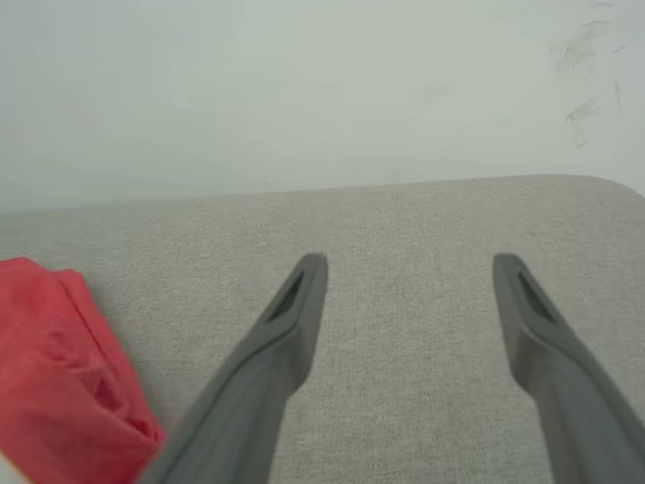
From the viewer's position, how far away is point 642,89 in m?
0.52

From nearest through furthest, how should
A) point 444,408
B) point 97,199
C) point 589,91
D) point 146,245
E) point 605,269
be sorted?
point 444,408 → point 605,269 → point 146,245 → point 589,91 → point 97,199

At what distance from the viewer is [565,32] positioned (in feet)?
1.65

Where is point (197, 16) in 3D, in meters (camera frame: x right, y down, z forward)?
(-0.152, -0.277, 0.546)

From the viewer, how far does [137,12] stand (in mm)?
550

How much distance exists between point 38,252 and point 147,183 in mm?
265

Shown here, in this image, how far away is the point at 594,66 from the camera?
0.52m

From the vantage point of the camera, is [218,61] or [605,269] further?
[218,61]

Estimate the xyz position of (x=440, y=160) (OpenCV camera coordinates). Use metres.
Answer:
(0.176, -0.124, 0.611)

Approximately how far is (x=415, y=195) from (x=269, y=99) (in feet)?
0.88

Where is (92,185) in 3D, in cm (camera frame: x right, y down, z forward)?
(-33.3, -8.4, 68.3)

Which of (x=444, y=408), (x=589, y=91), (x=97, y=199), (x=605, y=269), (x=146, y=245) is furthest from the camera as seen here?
(x=97, y=199)

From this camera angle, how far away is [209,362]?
27.6 cm

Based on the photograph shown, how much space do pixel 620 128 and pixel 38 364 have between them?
707 mm

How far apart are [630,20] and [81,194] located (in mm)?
820

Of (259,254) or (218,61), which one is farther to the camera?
(218,61)

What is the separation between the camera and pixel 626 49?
500 millimetres

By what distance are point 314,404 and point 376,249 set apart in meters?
0.15

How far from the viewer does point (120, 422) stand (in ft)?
0.68

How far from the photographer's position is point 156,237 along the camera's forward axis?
41.7 cm

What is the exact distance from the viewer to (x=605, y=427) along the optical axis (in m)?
0.06

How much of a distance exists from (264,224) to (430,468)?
10.70 inches
